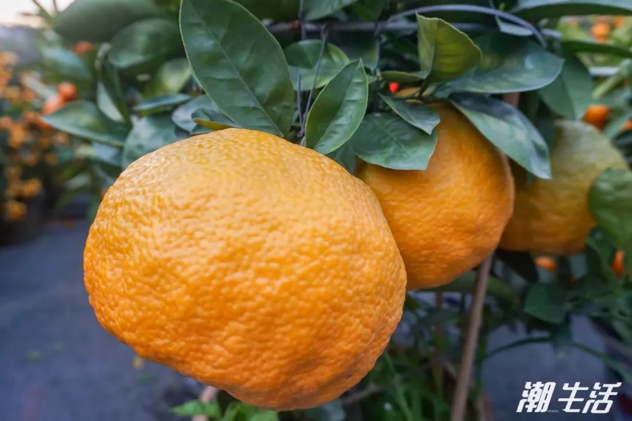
What's the depth of the blurred orange fruit near x=447, y=203 in this frame? Measure in centimeters. Roughly is fine.
27 centimetres
distance camera the green leaf near x=507, y=66
Measure in centimeters. Roughly is fine.
30 centimetres
Is it the sunlit leaf near x=507, y=130 or the orange fruit near x=247, y=268 that's closer to the camera?
the orange fruit
how far away is pixel x=439, y=163 from the camera in this shot
Measure in centimeters. Roughly is fine.
28 centimetres
Range to pixel x=118, y=10? Measure in centimeters. Roughly is fine.
34 centimetres
what is distance between the green leaf near x=507, y=66 and the sunlit leaf near x=507, y=130
Measure in centimeters. Roughly is fine.
3 centimetres
Judge whether pixel x=102, y=284 lies more than 42 centimetres away from the camera. Return a boolean.
false
Give the depth of pixel x=490, y=199 relative to the camera. Measure in centimeters. Roughly is fine.
28 centimetres
